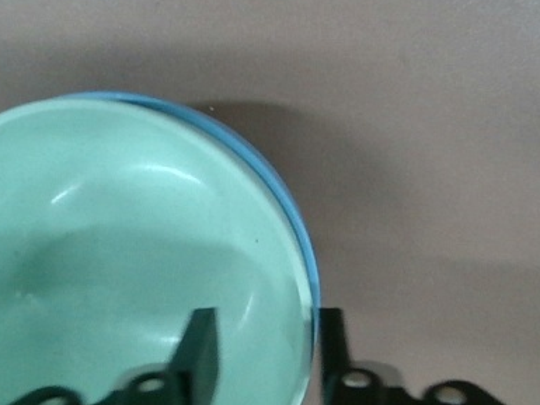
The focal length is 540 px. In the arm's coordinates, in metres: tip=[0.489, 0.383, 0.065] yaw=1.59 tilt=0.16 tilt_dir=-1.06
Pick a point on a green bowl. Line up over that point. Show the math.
Green bowl: pixel (69, 233)
Going straight down, the gripper lands at: (281, 295)
Gap right in the picture ≈ -0.085 m
Gap up in the picture ≈ 0.016 m
Picture right, in the arm's axes = (cos(yaw), sin(yaw)) = (cos(1.59), sin(1.59)) = (-0.019, 1.000)
Picture up, in the arm's axes = (-sin(yaw), cos(yaw)) = (-1.000, -0.019)
Move = gap right × picture right + gap up × picture up = -0.085 × (-0.019, 1.000) + 0.016 × (-1.000, -0.019) = (-0.014, -0.085) m
Target = tip + move = (0.489, 0.383) + (-0.014, -0.085) = (0.475, 0.298) m
Length of the move = √((-0.014)² + (-0.085)²) = 0.086 m
Lined up to begin with (within 0.02 m)? 0.086 ≥ 0.02, so no
